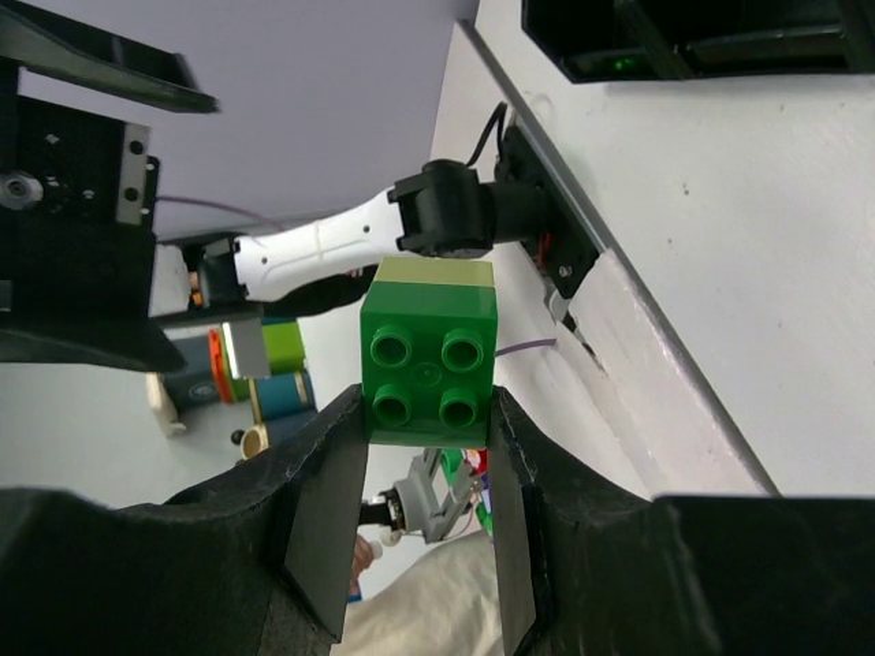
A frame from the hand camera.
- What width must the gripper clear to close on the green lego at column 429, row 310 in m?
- approx. 0.032 meters
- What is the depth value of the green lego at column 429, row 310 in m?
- approx. 0.130 meters
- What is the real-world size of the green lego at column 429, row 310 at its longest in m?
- approx. 0.053 meters
